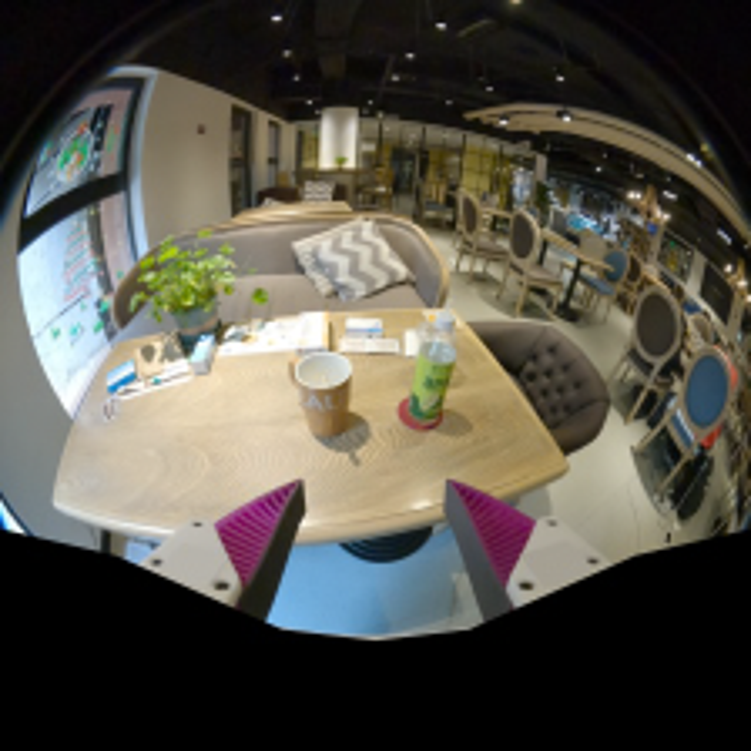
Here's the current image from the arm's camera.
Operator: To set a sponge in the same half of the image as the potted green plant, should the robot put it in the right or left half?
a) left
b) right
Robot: a
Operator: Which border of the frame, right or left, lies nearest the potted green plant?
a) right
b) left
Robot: b
